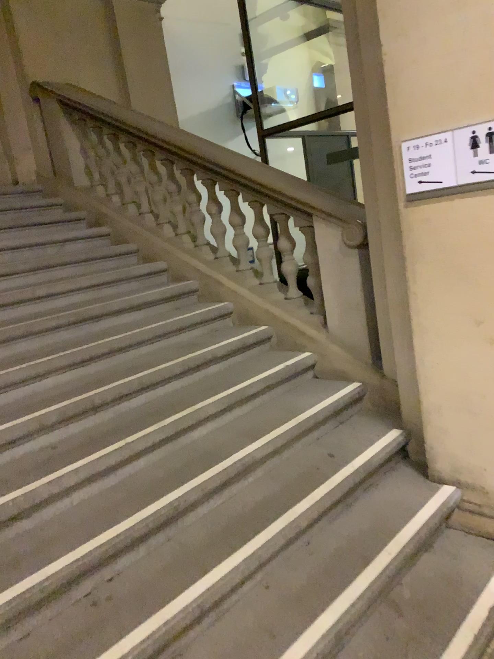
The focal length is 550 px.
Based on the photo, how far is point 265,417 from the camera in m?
2.78

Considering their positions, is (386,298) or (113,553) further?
(386,298)

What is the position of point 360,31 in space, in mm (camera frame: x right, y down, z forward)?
(498, -1268, 2377)

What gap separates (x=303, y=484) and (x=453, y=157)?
1.47 meters

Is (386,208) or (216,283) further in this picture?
(216,283)

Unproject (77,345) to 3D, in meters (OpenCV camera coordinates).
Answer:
(-0.94, 0.13, 3.03)

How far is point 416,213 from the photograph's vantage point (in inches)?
89.1

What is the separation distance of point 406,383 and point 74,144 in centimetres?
354

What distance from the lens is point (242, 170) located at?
3484mm

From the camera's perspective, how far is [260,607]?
187 cm

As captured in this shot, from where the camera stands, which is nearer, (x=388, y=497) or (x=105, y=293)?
(x=388, y=497)

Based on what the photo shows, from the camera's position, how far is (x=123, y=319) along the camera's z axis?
132 inches

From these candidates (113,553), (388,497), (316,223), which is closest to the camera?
(113,553)

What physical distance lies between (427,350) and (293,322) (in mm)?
1112

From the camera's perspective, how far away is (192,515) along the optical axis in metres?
2.18

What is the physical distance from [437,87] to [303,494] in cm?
170

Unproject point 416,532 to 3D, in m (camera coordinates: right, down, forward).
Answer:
(0.69, 0.85, 2.21)

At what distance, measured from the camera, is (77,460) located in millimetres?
2232

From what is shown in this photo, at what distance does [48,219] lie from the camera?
4.50 meters

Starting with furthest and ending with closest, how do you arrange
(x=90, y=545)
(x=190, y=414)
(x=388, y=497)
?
(x=190, y=414)
(x=388, y=497)
(x=90, y=545)

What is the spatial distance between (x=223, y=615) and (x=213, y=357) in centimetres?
155

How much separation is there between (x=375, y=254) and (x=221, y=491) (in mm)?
1325

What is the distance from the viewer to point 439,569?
7.04 feet
